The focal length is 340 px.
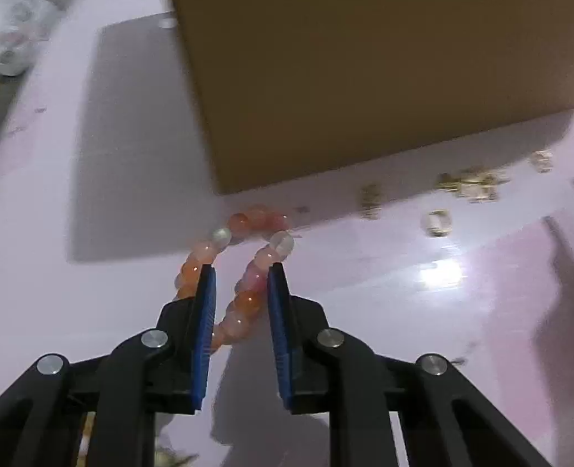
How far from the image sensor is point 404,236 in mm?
147

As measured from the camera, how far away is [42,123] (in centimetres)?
17.9

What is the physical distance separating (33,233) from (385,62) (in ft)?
0.60

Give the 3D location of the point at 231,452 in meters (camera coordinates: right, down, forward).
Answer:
(-0.017, 0.081, 0.105)

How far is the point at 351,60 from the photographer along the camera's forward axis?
0.10 metres

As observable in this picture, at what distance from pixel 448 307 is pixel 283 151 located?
9.7cm

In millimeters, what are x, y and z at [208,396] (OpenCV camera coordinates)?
(-27, 62, 115)

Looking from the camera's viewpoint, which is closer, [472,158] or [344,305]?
[344,305]

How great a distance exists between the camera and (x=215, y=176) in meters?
0.14

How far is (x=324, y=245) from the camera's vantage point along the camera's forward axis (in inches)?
5.70

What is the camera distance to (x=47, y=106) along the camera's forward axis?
0.19 m

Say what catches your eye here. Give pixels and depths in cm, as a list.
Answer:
- open cardboard box (379,60): 10.7 cm

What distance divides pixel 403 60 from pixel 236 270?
105 mm

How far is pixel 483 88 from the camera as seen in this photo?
0.14m

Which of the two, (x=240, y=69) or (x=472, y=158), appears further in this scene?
(x=472, y=158)

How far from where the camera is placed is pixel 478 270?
13.9cm

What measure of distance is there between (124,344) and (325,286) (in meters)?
0.08

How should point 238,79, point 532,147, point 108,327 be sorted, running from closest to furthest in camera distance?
point 238,79 → point 108,327 → point 532,147
